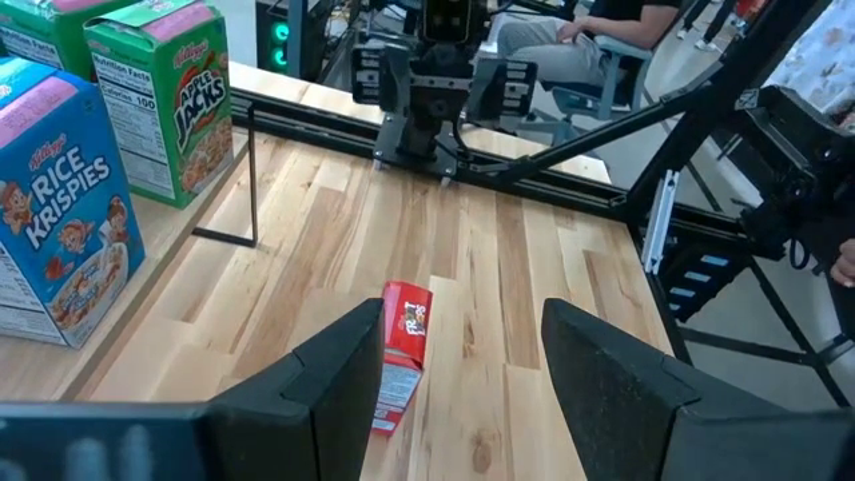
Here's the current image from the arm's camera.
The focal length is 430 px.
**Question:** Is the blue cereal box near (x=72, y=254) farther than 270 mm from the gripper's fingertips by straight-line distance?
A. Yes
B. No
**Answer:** B. No

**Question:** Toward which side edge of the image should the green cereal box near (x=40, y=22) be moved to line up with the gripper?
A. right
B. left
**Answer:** A. right

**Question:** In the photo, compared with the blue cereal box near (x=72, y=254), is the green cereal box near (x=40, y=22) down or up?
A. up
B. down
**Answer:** A. up

